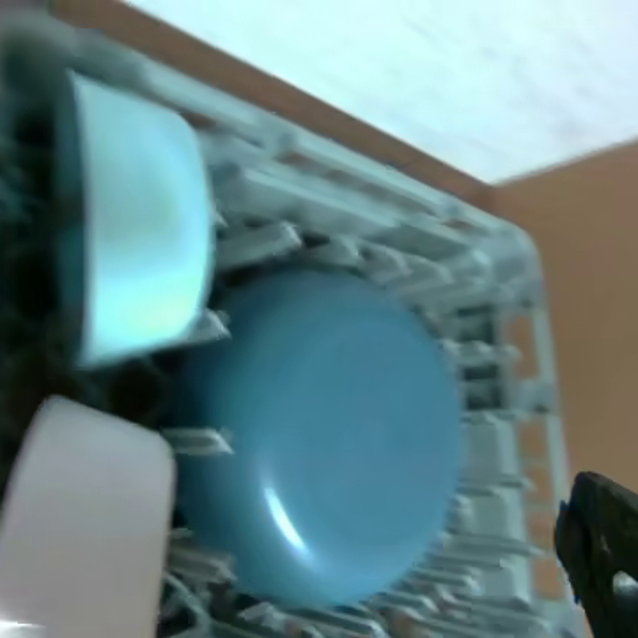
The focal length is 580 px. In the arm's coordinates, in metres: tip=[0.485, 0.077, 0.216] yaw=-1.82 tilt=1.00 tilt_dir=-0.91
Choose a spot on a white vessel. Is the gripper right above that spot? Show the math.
White vessel: pixel (80, 521)
Where the gripper would land: (17, 509)
Error right in the image ≈ 0.020 m
Error up in the image ≈ -0.004 m
Image right, in the arm's axes = (cos(yaw), sin(yaw)) = (cos(-1.82), sin(-1.82)) = (-0.247, -0.969)
Image up, in the arm's axes = (-sin(yaw), cos(yaw)) = (0.969, -0.247)
Move = error right · image right + error up · image up = 0.020 · (-0.247, -0.969) + (-0.004) · (0.969, -0.247) = (-0.009, -0.018) m
Target = tip + move = (0.485, 0.077) + (-0.009, -0.018) = (0.476, 0.059) m
Length of the move = √((-0.009)² + (-0.018)²) = 0.02012 m
Lined up (within 0.02 m)? 0.02012 ≥ 0.02, so no
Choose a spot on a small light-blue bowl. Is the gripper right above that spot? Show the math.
Small light-blue bowl: pixel (133, 220)
Where the gripper would land: (17, 509)
Error right in the image ≈ 0.020 m
Error up in the image ≈ 0.093 m
Image right, in the arm's axes = (cos(yaw), sin(yaw)) = (cos(-1.82), sin(-1.82)) = (-0.247, -0.969)
Image up, in the arm's axes = (-sin(yaw), cos(yaw)) = (0.969, -0.247)
Move = error right · image right + error up · image up = 0.020 · (-0.247, -0.969) + 0.093 · (0.969, -0.247) = (0.085, -0.042) m
Target = tip + move = (0.485, 0.077) + (0.085, -0.042) = (0.570, 0.035) m
Length of the move = √(0.085² + (-0.042)²) = 0.095 m
Lined up (within 0.02 m)? 0.095 ≥ 0.02, so no
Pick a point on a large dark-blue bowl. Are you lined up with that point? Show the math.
Large dark-blue bowl: pixel (318, 445)
Where the gripper would land: (17, 509)
Error right in the image ≈ 0.151 m
Error up in the image ≈ 0.028 m
Image right, in the arm's axes = (cos(yaw), sin(yaw)) = (cos(-1.82), sin(-1.82)) = (-0.247, -0.969)
Image up, in the arm's axes = (-sin(yaw), cos(yaw)) = (0.969, -0.247)
Move = error right · image right + error up · image up = 0.151 · (-0.247, -0.969) + 0.028 · (0.969, -0.247) = (-0.010, -0.153) m
Target = tip + move = (0.485, 0.077) + (-0.010, -0.153) = (0.475, -0.076) m
Length of the move = √((-0.010)² + (-0.153)²) = 0.153 m
Lined up (within 0.02 m)? 0.153 ≥ 0.02, so no
